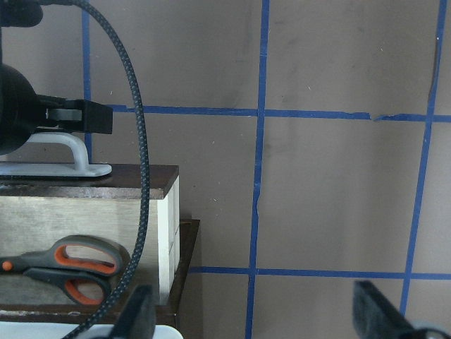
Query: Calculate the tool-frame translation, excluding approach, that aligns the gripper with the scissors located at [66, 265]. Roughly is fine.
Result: left by 17 centimeters, down by 5 centimeters
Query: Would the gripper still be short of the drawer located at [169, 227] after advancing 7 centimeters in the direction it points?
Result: yep
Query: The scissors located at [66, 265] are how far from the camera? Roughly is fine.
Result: ~33 centimeters
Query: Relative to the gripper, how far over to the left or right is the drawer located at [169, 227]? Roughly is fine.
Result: left by 7 centimeters
